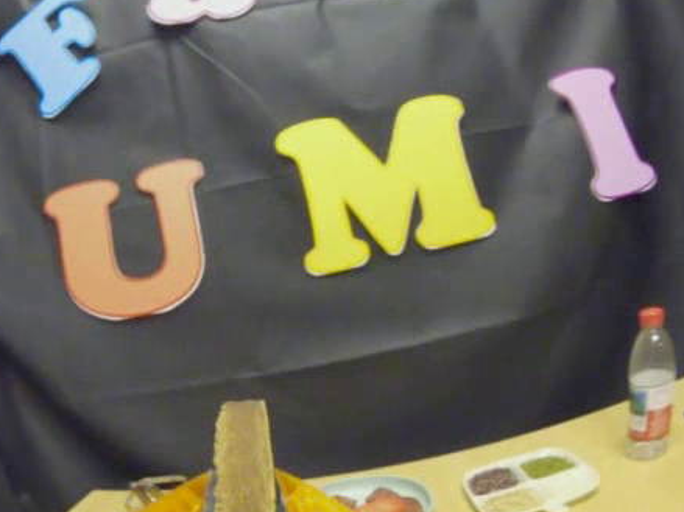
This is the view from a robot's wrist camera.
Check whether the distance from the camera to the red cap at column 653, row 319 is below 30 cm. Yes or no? No
